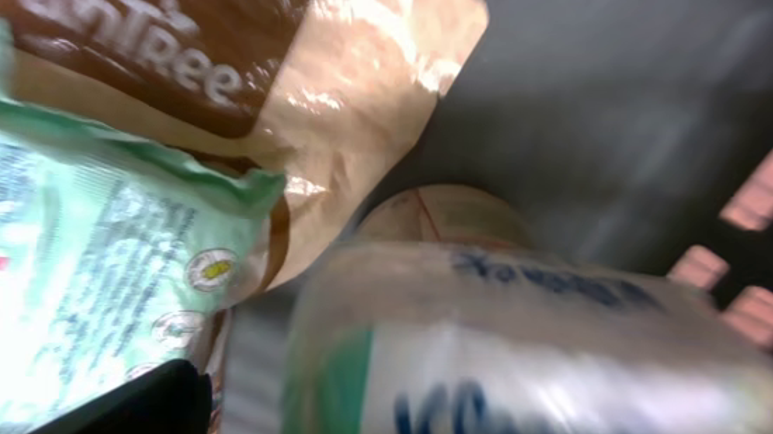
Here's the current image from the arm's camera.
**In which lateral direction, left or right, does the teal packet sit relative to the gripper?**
Left.

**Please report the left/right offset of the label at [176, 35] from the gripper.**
5.8 centimeters to the left.

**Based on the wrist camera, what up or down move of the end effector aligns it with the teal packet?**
2.6 centimeters up.

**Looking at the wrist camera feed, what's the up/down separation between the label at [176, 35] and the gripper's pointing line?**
6.5 centimeters up.

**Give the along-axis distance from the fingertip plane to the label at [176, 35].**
4.7 centimeters.

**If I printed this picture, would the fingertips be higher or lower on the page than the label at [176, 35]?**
Lower.

